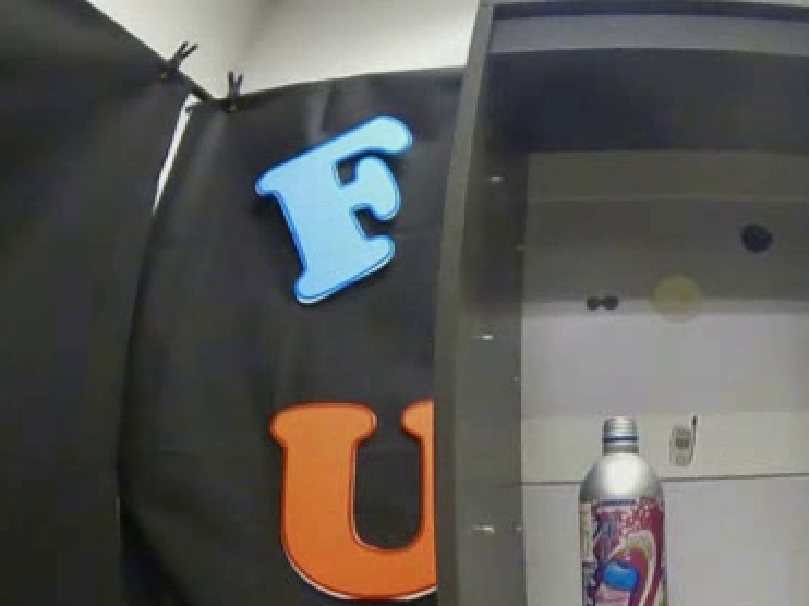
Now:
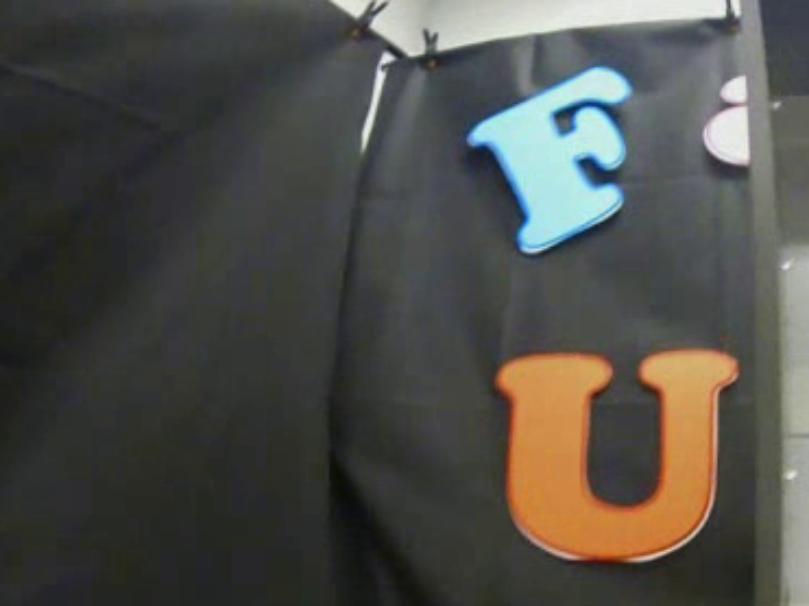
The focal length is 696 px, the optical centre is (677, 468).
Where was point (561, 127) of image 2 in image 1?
[343, 177]
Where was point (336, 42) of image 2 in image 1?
[145, 87]
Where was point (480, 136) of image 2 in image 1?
[267, 185]
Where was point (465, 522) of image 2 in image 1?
[246, 564]
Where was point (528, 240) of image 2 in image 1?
[304, 291]
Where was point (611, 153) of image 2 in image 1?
[387, 204]
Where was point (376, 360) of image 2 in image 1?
[161, 408]
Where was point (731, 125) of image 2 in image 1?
hidden
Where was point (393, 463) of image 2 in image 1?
[178, 508]
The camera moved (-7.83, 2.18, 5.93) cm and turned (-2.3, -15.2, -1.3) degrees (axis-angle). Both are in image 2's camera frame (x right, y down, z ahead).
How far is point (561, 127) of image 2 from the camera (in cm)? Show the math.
In image 1: (343, 177)
Lens distortion: too large to triangulate
Depth ≈ 95.3 cm
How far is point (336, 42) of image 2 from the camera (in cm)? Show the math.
In image 1: (145, 87)
Lens distortion: too large to triangulate
Depth ≈ 82.2 cm
